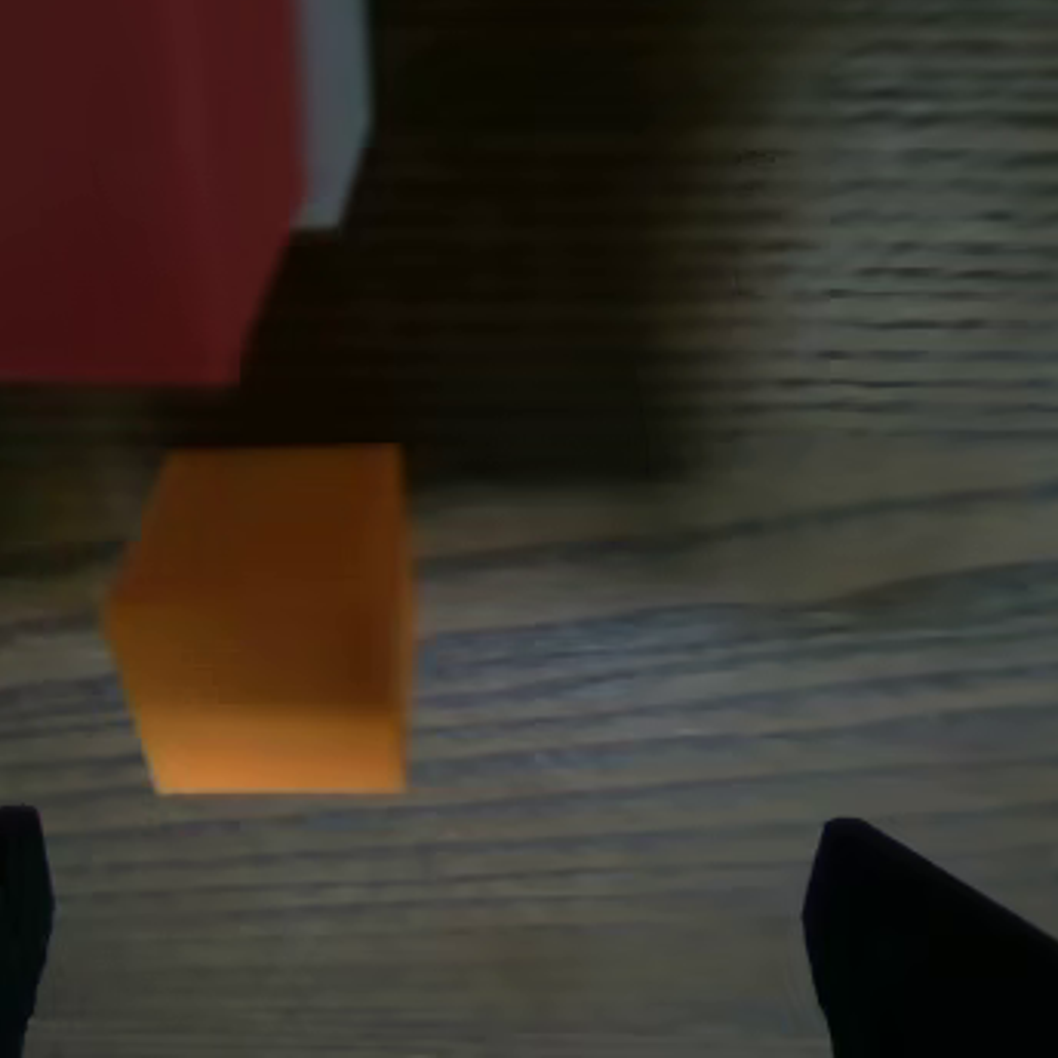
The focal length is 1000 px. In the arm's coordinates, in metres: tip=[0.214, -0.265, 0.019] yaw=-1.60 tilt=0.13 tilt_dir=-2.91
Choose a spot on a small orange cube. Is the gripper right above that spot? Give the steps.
Small orange cube: at (269, 622)
Where the gripper would land: (424, 648)
Gap right in the image ≈ -0.013 m
Gap up in the image ≈ 0.026 m
Image right, in the arm's axes = (cos(yaw), sin(yaw)) = (cos(-1.60), sin(-1.60)) = (-0.029, -1.000)
Image up, in the arm's axes = (-sin(yaw), cos(yaw)) = (1.000, -0.029)
Move = gap right * image right + gap up * image up = -0.013 * (-0.029, -1.000) + 0.026 * (1.000, -0.029) = (0.026, 0.012) m
Goal = tip + move = (0.214, -0.265) + (0.026, 0.012) = (0.240, -0.253) m
Distance to move = sqrt(0.026^2 + 0.012^2) = 0.029 m
Lined up (within 0.02 m)? 0.029 >= 0.02, so no
